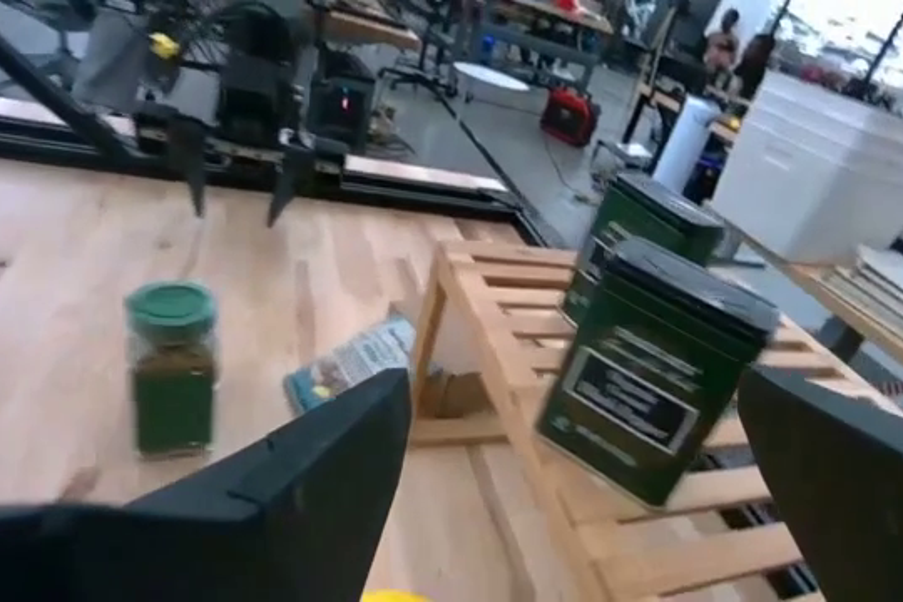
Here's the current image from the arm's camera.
**Question:** Suppose I mirror this picture across its vertical axis. Would the black lid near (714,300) then appear on the left or right?
**Answer:** left

**Question:** Someone sharing the camera's viewpoint is told to glance toward the black lid. With 12 o'clock straight ahead, should they glance nearer 9 o'clock or 3 o'clock?
**Answer:** 3 o'clock

